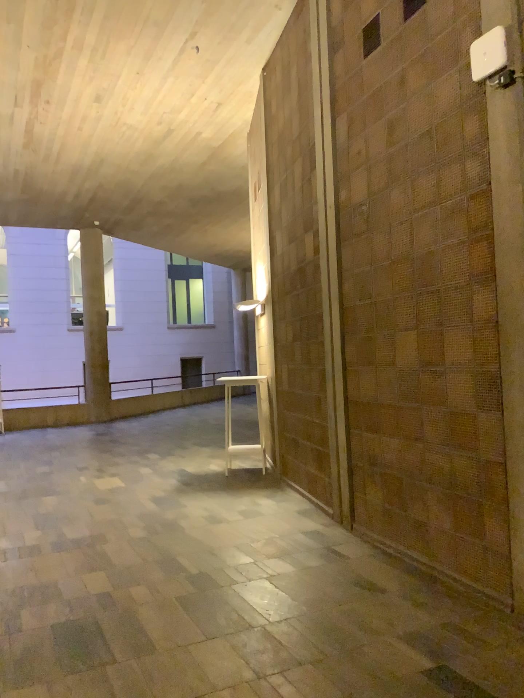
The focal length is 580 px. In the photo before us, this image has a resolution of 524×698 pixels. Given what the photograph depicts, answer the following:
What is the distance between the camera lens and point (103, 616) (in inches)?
127

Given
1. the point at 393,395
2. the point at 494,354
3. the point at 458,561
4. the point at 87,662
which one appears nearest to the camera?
the point at 87,662

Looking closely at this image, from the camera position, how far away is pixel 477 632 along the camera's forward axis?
288 centimetres

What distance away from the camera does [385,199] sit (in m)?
4.13

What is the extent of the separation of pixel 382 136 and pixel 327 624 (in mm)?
3185

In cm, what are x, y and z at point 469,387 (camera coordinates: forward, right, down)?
(339, 122, 27)

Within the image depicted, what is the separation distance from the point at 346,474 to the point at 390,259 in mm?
1811

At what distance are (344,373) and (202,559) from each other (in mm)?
1808

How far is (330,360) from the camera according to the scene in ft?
16.2

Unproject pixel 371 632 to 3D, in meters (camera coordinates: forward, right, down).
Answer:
(2.94, 0.56, 1.48)

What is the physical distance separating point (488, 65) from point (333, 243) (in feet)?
6.86

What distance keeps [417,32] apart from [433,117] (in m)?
0.63

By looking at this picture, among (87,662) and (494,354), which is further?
(494,354)

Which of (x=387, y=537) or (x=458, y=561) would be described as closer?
(x=458, y=561)

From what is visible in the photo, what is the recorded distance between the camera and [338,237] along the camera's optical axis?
4844 mm

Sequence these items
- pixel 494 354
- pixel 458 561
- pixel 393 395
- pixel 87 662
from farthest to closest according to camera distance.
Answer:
pixel 393 395
pixel 458 561
pixel 494 354
pixel 87 662

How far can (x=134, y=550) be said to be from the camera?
4.30 m

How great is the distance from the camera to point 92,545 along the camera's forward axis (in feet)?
14.6

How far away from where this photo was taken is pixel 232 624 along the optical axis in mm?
3102

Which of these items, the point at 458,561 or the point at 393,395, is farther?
the point at 393,395

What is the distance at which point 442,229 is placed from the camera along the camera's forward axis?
3.56 metres

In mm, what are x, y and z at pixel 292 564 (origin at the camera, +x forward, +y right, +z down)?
(3932, 211, 1511)

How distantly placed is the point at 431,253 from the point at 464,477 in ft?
4.54
